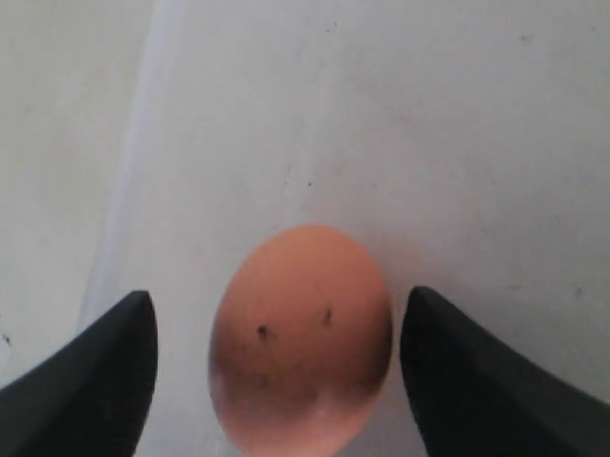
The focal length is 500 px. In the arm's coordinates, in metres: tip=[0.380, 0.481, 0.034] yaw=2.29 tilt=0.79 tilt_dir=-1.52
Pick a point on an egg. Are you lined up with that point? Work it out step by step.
Egg: pixel (300, 336)
Where the gripper would land, going straight down: (280, 324)
Gap right in the image ≈ 0.017 m
Gap up in the image ≈ 0.001 m
Image right, in the arm's axes = (cos(yaw), sin(yaw)) = (cos(2.29), sin(2.29)) = (-0.659, 0.752)
Image up, in the arm's axes = (-sin(yaw), cos(yaw)) = (-0.752, -0.659)
Move = gap right × image right + gap up × image up = 0.017 × (-0.659, 0.752) + 0.001 × (-0.752, -0.659) = (-0.012, 0.012) m
Goal = tip + move = (0.380, 0.481) + (-0.012, 0.012) = (0.368, 0.493) m
Distance to move = √((-0.012)² + 0.012²) = 0.017 m
Lined up (within 0.02 m)? 0.017 < 0.02, so yes
